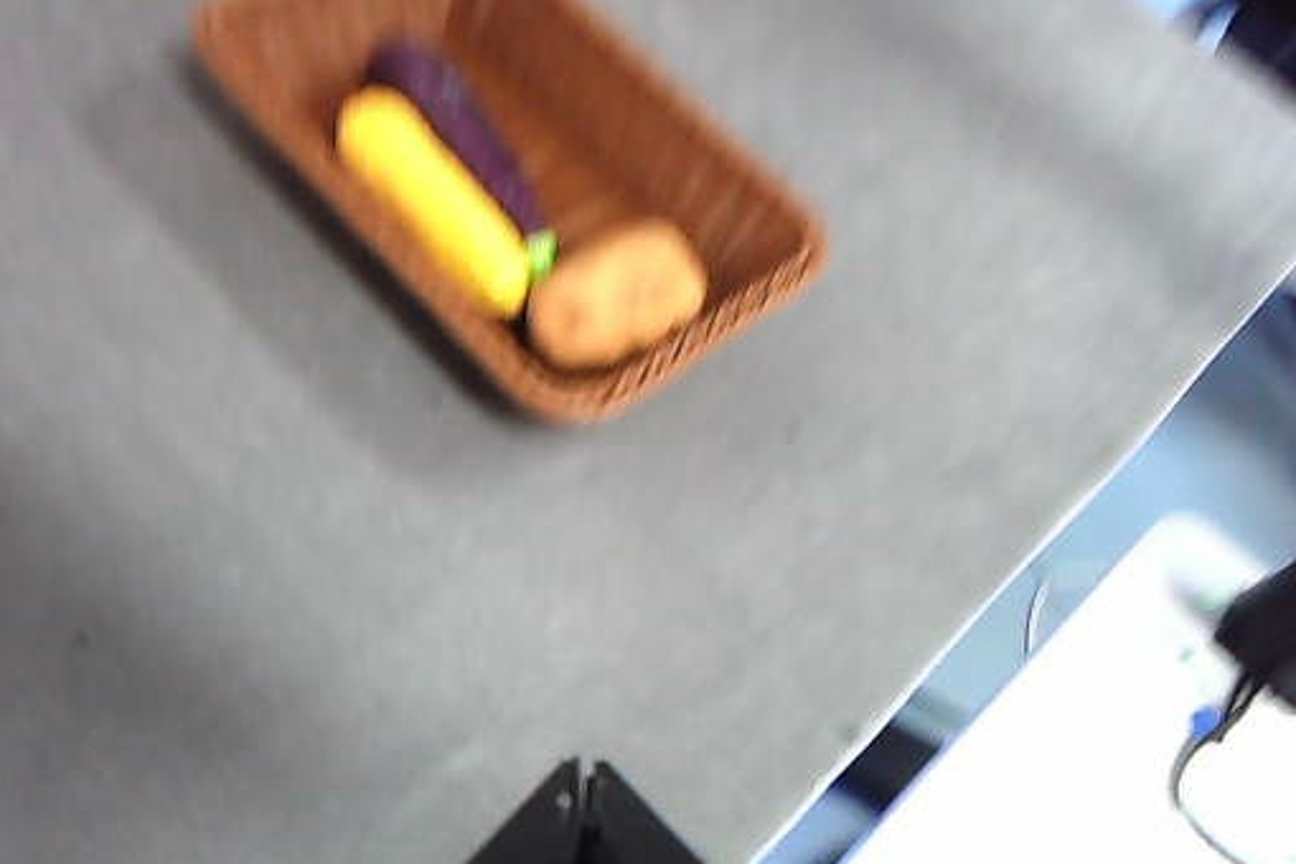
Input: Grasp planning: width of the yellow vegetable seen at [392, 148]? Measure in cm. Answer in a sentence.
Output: The true width of the yellow vegetable seen at [392, 148] is 3.8 cm.
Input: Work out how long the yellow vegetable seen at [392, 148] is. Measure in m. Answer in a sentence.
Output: The true length of the yellow vegetable seen at [392, 148], not its pixel size, is 0.127 m.
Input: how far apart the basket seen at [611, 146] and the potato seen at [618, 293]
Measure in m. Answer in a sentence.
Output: The 3D distance between the basket seen at [611, 146] and the potato seen at [618, 293] comes to 0.129 m.
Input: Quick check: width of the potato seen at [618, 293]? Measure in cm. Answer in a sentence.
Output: To fit around the potato seen at [618, 293], the fingers should spread 5.4 cm.
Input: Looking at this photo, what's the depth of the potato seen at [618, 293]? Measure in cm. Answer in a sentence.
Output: The camera is separated from the potato seen at [618, 293] by 53.0 cm.
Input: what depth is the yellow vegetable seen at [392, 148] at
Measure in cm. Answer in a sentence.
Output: In camera coordinates, the yellow vegetable seen at [392, 148] has a depth of 53.5 cm.
